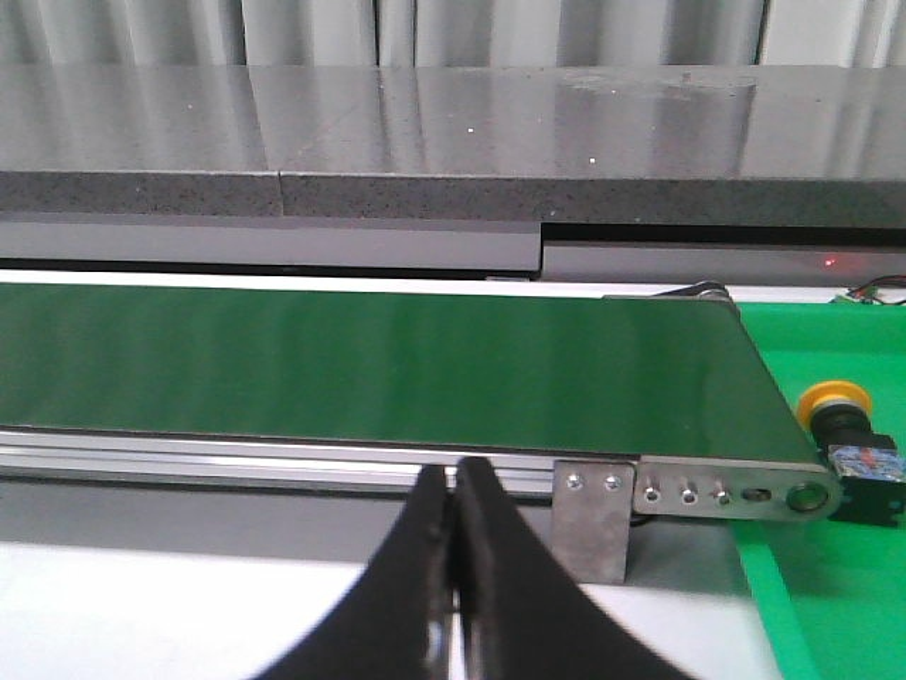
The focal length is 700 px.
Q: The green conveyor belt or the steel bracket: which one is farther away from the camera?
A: The green conveyor belt.
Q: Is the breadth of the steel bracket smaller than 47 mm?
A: Yes.
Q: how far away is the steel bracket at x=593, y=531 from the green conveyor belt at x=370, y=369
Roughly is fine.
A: 132 mm.
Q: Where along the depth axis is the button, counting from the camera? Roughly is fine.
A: 368 mm.
